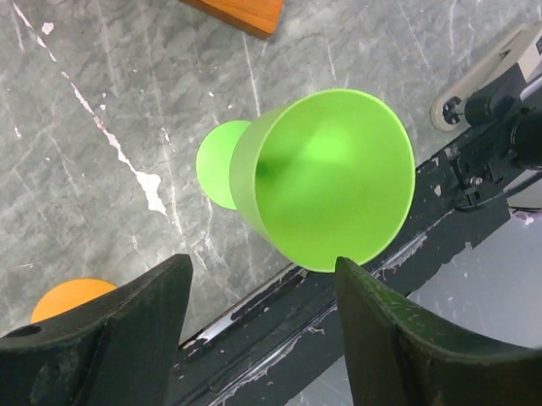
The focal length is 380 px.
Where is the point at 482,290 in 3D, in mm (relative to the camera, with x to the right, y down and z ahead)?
(252, 105, 443)

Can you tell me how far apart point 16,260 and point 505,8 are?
514 mm

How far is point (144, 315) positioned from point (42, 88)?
234 millimetres

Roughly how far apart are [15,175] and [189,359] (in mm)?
201

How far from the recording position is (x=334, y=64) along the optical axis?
341mm

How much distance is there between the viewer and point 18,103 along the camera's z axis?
264 mm

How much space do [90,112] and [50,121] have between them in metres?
0.028

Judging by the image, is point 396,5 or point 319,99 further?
point 396,5

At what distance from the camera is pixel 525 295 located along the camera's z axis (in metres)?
0.472

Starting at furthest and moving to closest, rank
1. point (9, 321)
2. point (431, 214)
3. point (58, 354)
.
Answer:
1. point (431, 214)
2. point (9, 321)
3. point (58, 354)

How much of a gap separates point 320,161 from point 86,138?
17.2 cm

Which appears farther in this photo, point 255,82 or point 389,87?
point 389,87

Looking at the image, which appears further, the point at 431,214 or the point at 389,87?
the point at 431,214

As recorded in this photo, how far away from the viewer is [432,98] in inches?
15.10

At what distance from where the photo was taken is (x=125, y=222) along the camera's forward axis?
29.8cm

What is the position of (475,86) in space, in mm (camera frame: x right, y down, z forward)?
(207, -117, 383)

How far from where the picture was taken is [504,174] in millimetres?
417

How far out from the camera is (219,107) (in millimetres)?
311

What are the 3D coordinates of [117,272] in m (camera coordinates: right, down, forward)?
(-0.122, 0.055, 0.301)

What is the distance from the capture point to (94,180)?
11.28 inches

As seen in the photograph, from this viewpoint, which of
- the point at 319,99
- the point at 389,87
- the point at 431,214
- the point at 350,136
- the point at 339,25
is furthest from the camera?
the point at 431,214

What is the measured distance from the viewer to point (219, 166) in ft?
1.035

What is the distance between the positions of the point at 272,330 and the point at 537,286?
0.366m
